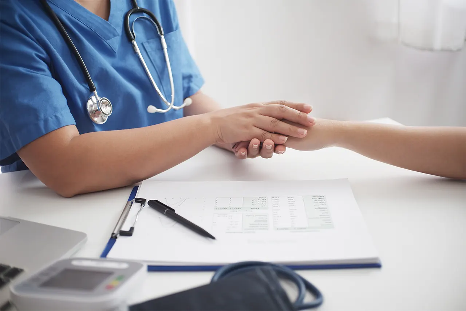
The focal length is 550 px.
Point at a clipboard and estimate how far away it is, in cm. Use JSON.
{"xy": [200, 269], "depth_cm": 61.3}
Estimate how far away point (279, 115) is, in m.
0.86
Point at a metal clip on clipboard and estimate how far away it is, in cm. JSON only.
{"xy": [125, 216], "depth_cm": 70.3}
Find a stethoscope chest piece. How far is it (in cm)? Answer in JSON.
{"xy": [99, 109], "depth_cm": 87.5}
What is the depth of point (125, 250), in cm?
64.2
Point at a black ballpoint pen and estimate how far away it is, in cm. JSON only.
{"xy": [177, 217], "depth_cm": 68.7}
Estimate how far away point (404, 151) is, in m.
0.80
